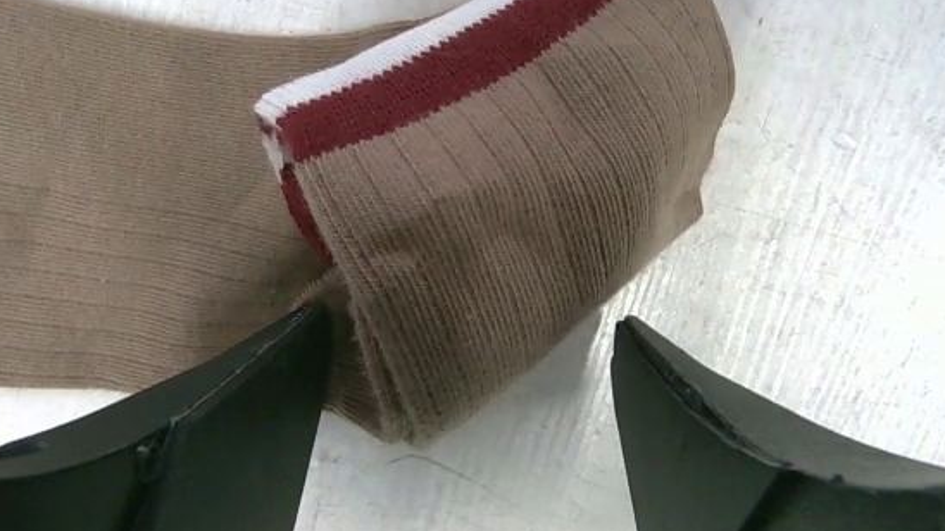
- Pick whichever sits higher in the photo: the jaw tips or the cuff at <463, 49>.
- The cuff at <463, 49>.
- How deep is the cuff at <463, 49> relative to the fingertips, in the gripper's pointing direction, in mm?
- 9mm.
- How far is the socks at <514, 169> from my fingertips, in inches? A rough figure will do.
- 2in.
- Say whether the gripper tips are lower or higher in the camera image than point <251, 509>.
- Higher.
